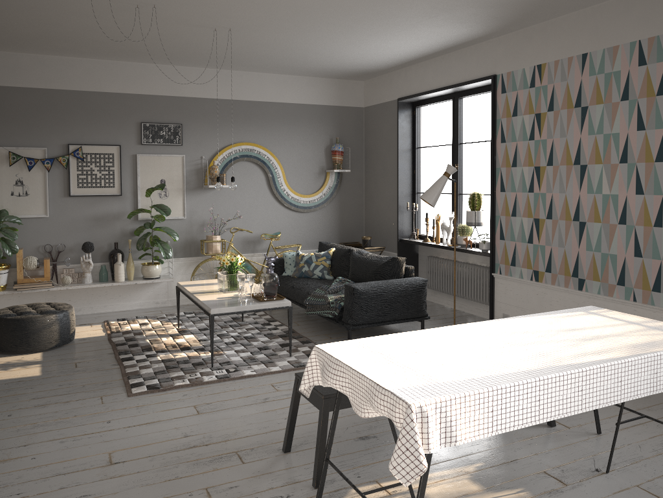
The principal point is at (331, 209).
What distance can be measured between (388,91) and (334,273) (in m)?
2.65

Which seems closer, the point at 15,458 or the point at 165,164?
the point at 15,458

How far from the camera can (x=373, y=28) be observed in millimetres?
5435

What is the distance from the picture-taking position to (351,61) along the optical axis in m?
6.92

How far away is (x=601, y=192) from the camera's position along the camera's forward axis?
4.75 meters

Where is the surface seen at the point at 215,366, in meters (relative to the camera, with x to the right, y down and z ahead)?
(-0.96, 1.30, 4.76)

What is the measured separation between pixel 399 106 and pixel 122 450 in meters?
5.36

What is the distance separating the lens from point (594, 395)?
2.36 meters

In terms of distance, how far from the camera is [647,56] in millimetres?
4349

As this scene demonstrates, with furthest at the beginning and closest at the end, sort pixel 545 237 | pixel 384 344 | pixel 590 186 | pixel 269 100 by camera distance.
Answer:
pixel 269 100 → pixel 545 237 → pixel 590 186 → pixel 384 344

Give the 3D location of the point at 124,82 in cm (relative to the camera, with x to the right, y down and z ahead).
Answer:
(-249, -153, 688)

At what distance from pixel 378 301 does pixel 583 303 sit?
1784 mm

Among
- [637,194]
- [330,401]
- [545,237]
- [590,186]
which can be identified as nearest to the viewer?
[330,401]

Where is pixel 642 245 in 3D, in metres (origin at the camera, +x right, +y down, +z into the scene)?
(2.41, 0.28, 4.43)

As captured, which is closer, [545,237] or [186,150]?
[545,237]

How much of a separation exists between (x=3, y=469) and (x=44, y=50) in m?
4.70

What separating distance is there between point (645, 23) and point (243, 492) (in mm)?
4275

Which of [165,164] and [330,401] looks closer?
[330,401]

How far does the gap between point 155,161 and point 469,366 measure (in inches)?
219

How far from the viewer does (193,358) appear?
4980mm

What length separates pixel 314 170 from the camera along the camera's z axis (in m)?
8.02

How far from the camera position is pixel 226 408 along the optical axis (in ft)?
12.9

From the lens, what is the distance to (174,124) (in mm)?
7130
